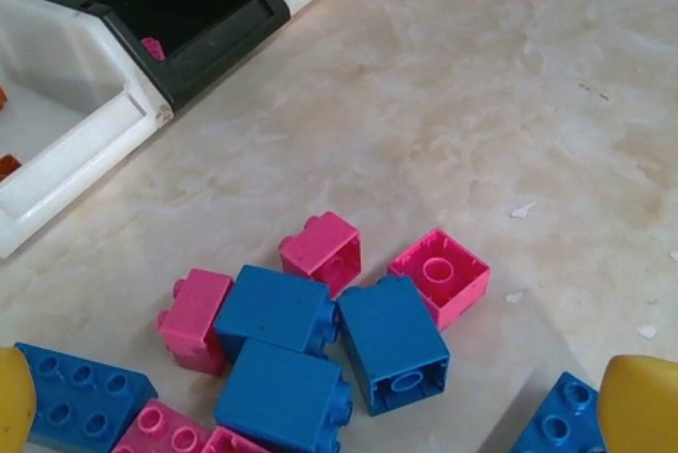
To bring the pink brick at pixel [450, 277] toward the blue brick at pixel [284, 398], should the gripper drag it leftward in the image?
yes
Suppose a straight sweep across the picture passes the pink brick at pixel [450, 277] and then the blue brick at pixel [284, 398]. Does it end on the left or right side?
left
